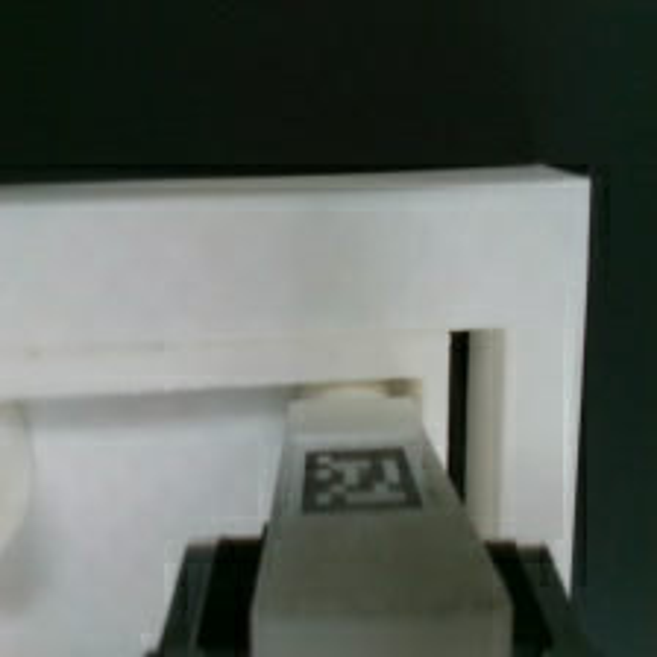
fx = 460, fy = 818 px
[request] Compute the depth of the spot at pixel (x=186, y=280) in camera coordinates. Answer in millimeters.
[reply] Around 111 mm.
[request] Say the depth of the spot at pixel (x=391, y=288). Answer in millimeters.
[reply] Depth: 113 mm.
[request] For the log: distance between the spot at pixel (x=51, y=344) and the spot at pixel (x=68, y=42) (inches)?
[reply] They're about 1.9 in apart.
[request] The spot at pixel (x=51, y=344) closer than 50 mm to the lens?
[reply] No.
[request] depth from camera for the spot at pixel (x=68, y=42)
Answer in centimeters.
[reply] I'd estimate 12.9 cm.
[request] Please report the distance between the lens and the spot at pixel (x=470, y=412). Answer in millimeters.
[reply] The camera is 137 mm from the spot at pixel (x=470, y=412).
